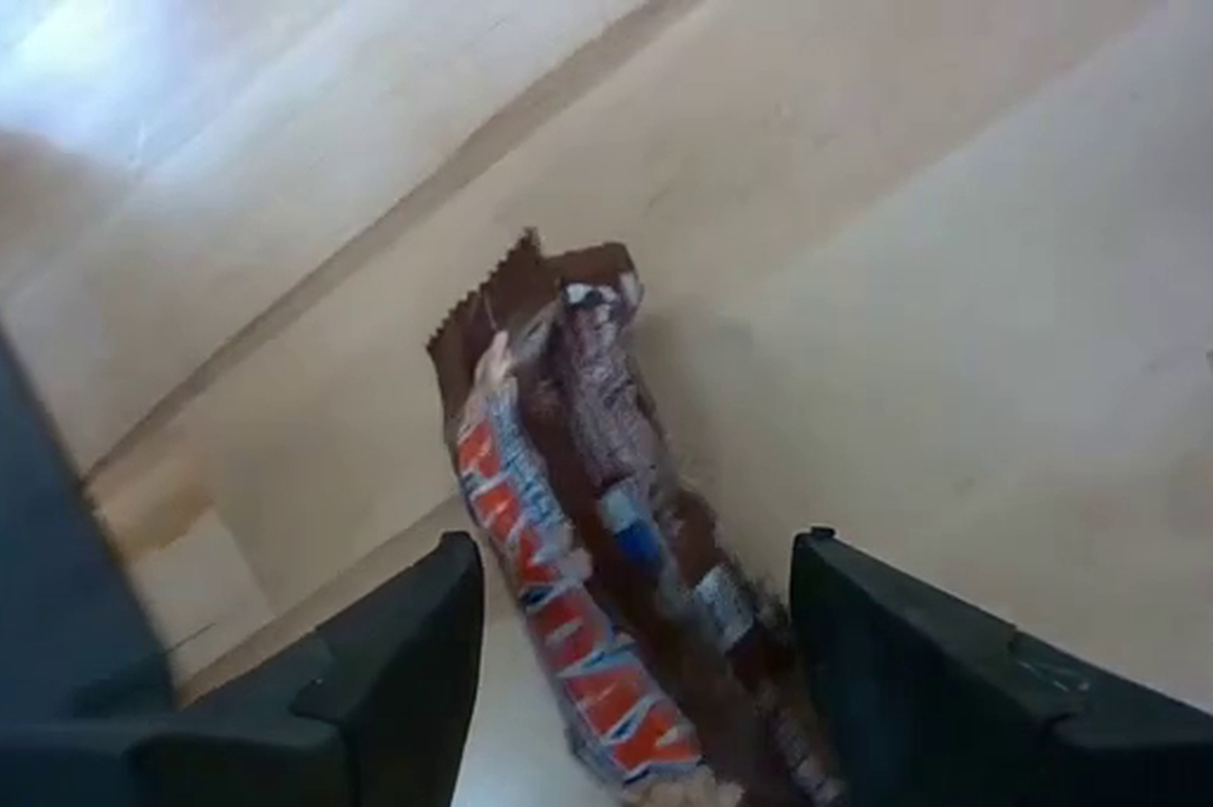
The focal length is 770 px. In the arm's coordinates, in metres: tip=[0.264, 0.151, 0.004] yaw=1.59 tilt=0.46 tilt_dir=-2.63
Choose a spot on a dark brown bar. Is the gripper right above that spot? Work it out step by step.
Dark brown bar: pixel (612, 567)
Spot straight below the gripper: (641, 565)
Error right in the picture: about -0.002 m
Error up in the picture: about 0.001 m
Picture right, in the arm's axes = (cos(yaw), sin(yaw)) = (cos(1.59), sin(1.59)) = (-0.019, 1.000)
Picture up, in the arm's axes = (-sin(yaw), cos(yaw)) = (-1.000, -0.019)
Move = error right * picture right + error up * picture up = -0.002 * (-0.019, 1.000) + 0.001 * (-1.000, -0.019) = (-0.001, -0.002) m
New position = tip + move = (0.264, 0.151) + (-0.001, -0.002) = (0.263, 0.149) m
Length of the move = sqrt((-0.001)^2 + (-0.002)^2) = 0.002 m
Lined up (within 0.02 m)? 0.002 < 0.02, so yes
